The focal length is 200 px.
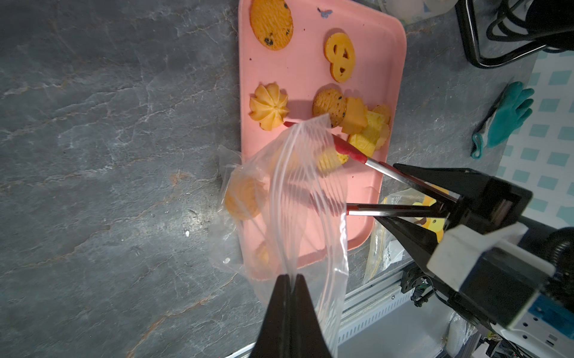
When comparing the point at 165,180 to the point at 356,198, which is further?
the point at 356,198

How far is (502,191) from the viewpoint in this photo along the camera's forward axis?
0.580ft

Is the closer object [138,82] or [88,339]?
[138,82]

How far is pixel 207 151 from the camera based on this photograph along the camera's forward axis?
0.648 feet

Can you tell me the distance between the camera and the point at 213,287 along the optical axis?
243 mm

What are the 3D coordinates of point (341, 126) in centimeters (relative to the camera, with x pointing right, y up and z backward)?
(6.4, 5.4, -24.3)

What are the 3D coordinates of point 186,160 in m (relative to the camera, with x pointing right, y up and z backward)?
(-0.098, 0.011, -0.191)

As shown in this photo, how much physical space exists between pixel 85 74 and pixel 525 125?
884mm

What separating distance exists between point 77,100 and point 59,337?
7.94 inches

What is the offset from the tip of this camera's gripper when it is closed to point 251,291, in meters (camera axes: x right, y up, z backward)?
(-0.050, -0.099, -0.177)

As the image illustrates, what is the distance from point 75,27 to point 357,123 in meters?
0.259

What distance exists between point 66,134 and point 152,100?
0.063 m

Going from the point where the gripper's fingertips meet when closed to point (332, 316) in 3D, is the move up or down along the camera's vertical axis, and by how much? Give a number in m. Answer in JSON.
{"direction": "down", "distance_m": 0.023}

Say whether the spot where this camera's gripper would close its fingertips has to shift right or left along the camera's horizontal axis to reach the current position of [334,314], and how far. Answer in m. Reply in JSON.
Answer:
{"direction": "right", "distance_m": 0.025}

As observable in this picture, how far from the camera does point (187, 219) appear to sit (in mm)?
207

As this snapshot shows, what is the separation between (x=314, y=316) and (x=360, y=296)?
1.363 feet

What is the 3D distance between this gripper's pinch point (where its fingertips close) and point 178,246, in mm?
165

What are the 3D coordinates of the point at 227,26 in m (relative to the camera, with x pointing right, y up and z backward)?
(-0.054, 0.122, -0.177)

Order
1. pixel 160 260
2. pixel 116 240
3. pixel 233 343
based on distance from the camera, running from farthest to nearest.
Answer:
pixel 233 343, pixel 160 260, pixel 116 240

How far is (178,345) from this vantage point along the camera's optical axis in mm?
242

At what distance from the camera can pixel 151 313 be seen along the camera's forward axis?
0.216 m

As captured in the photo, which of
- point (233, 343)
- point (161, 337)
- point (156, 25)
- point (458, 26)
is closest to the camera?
point (156, 25)

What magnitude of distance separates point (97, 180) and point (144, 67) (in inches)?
3.74

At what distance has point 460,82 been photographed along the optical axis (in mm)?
365

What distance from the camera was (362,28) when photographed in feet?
0.774

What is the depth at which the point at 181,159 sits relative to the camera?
189 mm

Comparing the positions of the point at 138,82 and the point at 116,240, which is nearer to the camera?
the point at 138,82
